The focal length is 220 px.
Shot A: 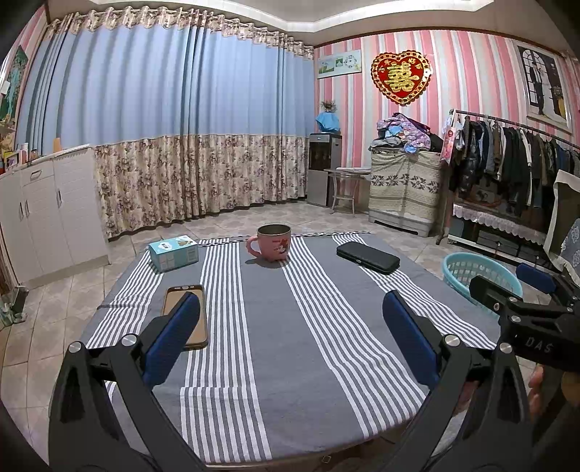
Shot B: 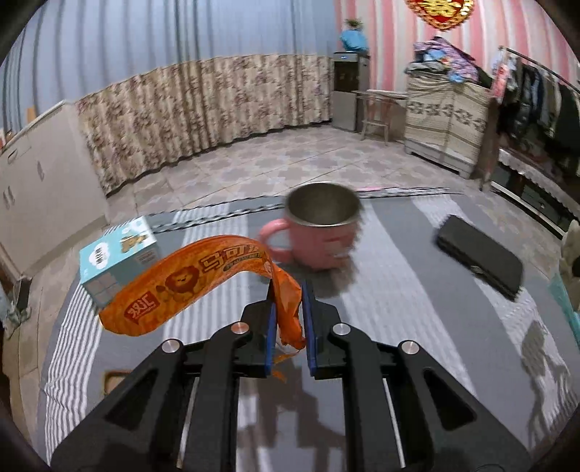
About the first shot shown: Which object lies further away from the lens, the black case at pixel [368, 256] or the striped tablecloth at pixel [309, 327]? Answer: The black case
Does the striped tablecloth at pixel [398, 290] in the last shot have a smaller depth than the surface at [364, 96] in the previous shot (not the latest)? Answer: Yep
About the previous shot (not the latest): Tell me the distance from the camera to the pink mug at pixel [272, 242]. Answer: 490 millimetres
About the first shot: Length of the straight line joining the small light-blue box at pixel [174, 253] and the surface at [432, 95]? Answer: 2900 millimetres
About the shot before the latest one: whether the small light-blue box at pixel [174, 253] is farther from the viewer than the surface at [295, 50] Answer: Nope
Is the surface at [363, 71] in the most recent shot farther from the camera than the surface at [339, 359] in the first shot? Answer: Yep
